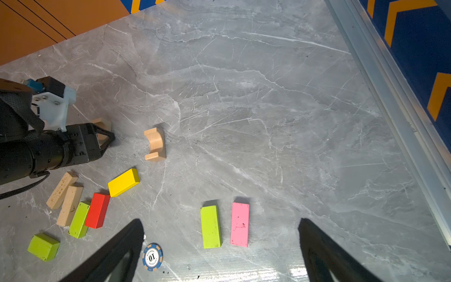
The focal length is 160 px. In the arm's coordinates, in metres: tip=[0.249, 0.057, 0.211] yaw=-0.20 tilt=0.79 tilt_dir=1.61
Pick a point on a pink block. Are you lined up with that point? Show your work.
Pink block: at (240, 209)
Spot straight below the gripper: (244, 200)
Error right in the picture: about -0.006 m
Error up in the picture: about -0.011 m
Picture right, in the arm's axes = (cos(yaw), sin(yaw)) = (cos(-0.20), sin(-0.20)) = (0.980, -0.199)
Picture up, in the arm's axes = (-sin(yaw), cos(yaw)) = (0.199, 0.980)
Move = error right * picture right + error up * picture up = -0.006 * (0.980, -0.199) + (-0.011) * (0.199, 0.980) = (-0.008, -0.010) m
Goal = tip + move = (0.249, 0.057) + (-0.008, -0.010) = (0.241, 0.047) m
Length of the move = sqrt((-0.008)^2 + (-0.010)^2) = 0.013 m
Lined up (within 0.02 m)? 0.013 < 0.02, so yes
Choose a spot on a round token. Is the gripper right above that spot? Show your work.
Round token: at (152, 254)
Spot straight below the gripper: (244, 200)
Error right in the picture: about -0.170 m
Error up in the picture: about -0.088 m
Picture right, in the arm's axes = (cos(yaw), sin(yaw)) = (cos(-0.20), sin(-0.20)) = (0.980, -0.199)
Picture up, in the arm's axes = (-sin(yaw), cos(yaw)) = (0.199, 0.980)
Move = error right * picture right + error up * picture up = -0.170 * (0.980, -0.199) + (-0.088) * (0.199, 0.980) = (-0.184, -0.052) m
Goal = tip + move = (0.249, 0.057) + (-0.184, -0.052) = (0.065, 0.005) m
Length of the move = sqrt((-0.184)^2 + (-0.052)^2) = 0.191 m
Lined up (within 0.02 m)? 0.191 >= 0.02, so no
